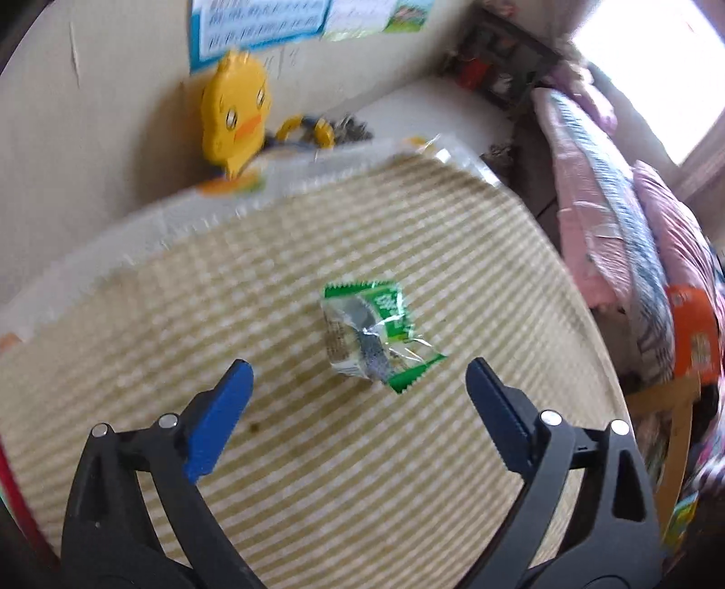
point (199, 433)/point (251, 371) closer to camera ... Point (199, 433).
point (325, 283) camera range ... 158 mm.
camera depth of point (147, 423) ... 98 mm.
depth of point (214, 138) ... 382 mm.
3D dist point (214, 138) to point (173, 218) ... 340 mm.
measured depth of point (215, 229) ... 152 mm.
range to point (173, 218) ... 147 mm.
